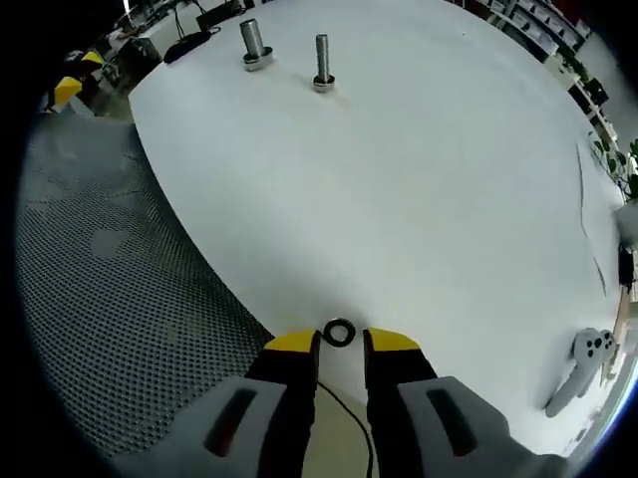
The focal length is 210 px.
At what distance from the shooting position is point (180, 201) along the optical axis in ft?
0.47

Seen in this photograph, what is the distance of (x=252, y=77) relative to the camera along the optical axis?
17.1 centimetres

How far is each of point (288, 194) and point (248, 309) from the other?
8.2 centimetres

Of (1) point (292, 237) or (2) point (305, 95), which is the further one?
(2) point (305, 95)

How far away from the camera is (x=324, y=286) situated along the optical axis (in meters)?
0.13

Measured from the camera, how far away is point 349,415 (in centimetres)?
10.9

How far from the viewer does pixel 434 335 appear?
12.1 centimetres

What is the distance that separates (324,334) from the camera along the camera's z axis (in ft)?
0.40

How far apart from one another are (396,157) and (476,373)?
0.18 m

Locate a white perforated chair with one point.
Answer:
[111, 299]

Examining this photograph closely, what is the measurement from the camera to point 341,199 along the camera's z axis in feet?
0.46

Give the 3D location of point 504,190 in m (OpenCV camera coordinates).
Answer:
(0.157, -0.043, 0.141)

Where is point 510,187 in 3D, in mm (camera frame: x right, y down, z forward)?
(169, -47, 142)

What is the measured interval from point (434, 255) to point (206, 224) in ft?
0.54

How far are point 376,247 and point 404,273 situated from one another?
25 mm

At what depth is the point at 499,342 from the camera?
11.6cm

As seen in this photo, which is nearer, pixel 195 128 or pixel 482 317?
pixel 482 317

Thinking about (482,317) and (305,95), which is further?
(305,95)
